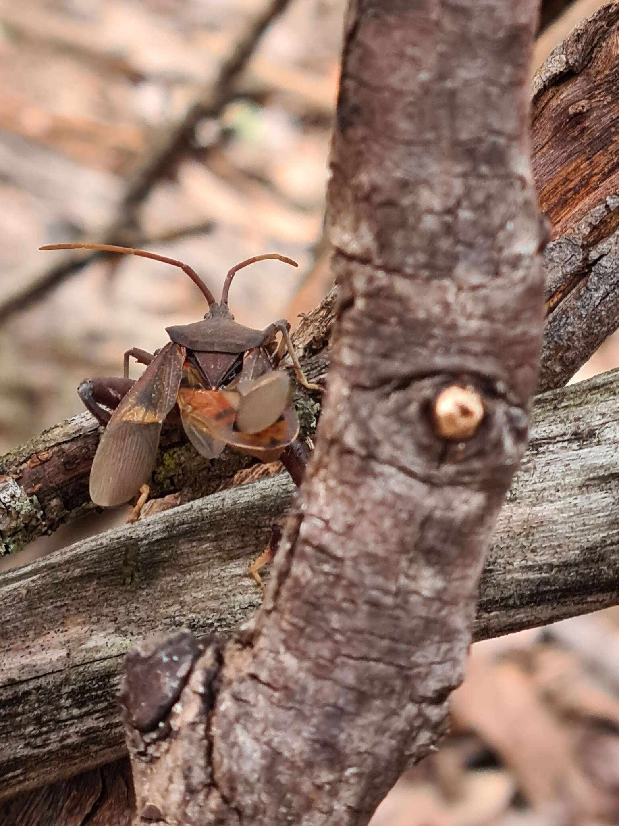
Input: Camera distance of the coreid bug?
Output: 4.7 in
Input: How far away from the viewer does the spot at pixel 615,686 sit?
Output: 6.8 in
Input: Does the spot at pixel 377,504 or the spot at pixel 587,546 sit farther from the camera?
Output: The spot at pixel 587,546
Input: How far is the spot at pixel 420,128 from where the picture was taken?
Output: 2.8 in
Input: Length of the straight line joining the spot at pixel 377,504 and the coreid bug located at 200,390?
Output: 1.8 in
